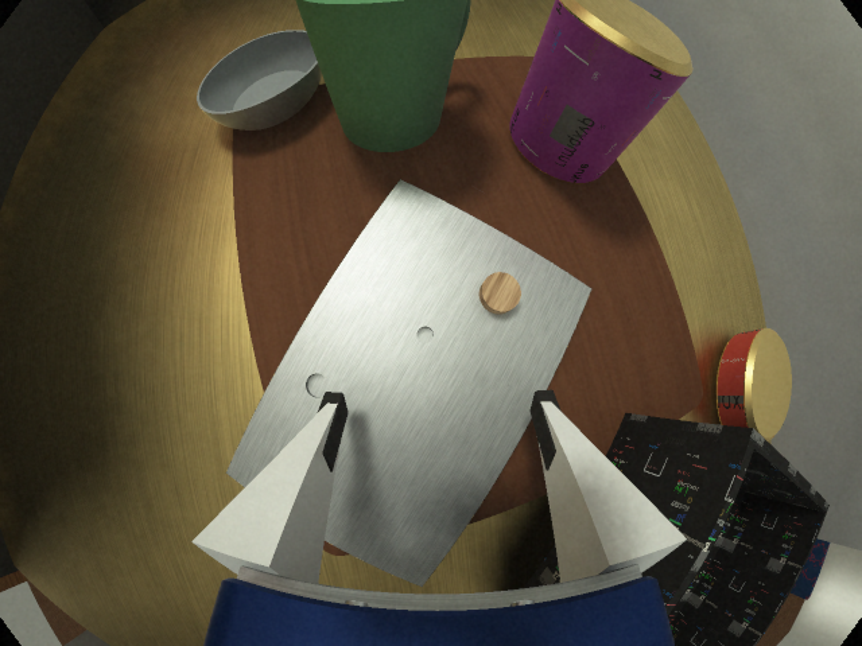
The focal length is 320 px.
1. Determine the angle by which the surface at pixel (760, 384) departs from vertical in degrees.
about 90°
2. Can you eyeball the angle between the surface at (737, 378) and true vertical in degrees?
about 0°
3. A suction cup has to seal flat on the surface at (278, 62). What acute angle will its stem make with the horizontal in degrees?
about 31°
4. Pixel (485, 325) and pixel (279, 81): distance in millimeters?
about 243 millimeters
